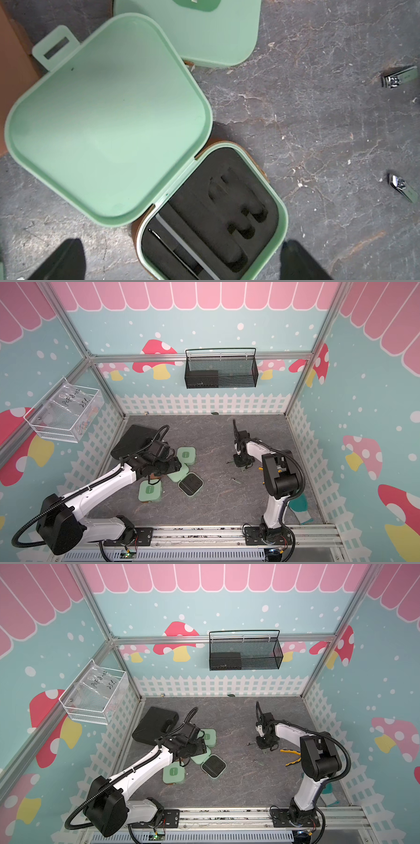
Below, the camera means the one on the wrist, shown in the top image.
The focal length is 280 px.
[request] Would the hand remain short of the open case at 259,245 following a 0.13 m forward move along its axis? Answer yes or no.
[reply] no
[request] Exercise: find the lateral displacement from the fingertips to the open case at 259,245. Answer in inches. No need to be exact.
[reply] Close to 3 in right.
